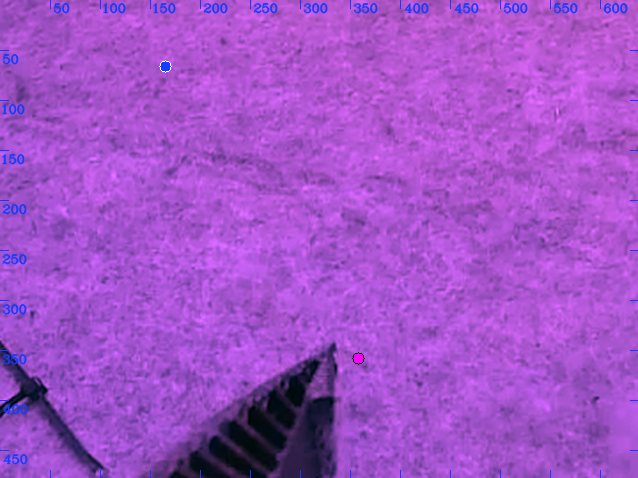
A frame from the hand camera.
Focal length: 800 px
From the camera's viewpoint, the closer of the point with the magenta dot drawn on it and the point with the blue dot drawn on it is the point with the magenta dot drawn on it.
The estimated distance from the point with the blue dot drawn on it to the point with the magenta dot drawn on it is 5.1 inches.
